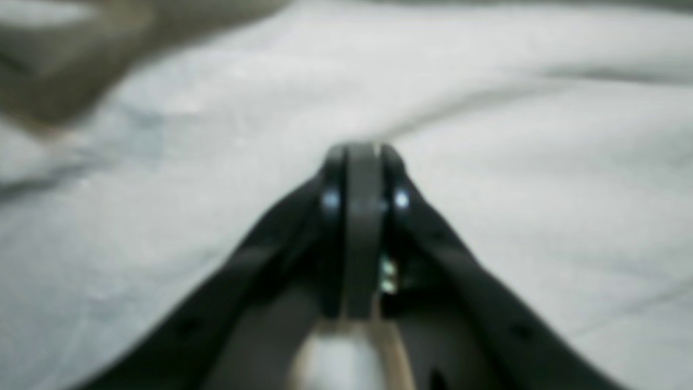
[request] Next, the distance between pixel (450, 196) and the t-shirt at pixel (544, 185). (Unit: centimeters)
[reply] about 2.9 cm
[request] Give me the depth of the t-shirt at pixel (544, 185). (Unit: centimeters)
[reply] about 12.3 cm
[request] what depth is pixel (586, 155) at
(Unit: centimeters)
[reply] about 12.2 cm
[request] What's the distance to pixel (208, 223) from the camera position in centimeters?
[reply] about 12.0 cm
